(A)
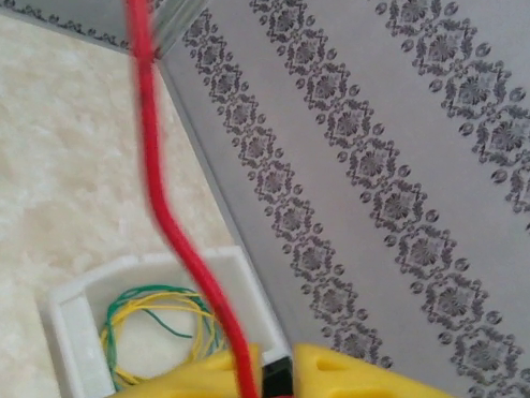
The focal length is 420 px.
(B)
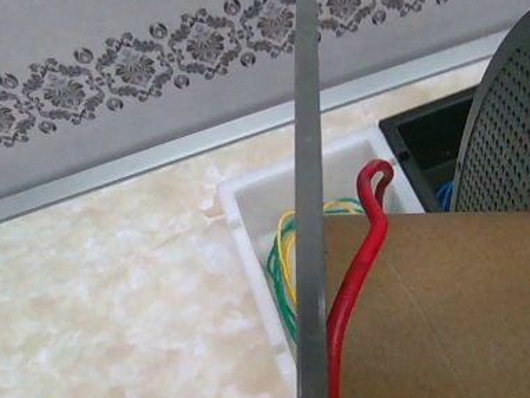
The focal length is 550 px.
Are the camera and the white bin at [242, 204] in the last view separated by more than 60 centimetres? No
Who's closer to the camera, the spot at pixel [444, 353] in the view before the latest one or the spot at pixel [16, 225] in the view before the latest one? The spot at pixel [16, 225] in the view before the latest one
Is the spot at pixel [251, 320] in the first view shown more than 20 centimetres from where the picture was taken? Yes
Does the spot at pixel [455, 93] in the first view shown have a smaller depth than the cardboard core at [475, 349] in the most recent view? No
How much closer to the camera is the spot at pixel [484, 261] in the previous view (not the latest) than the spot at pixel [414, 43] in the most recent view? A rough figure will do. 9 centimetres
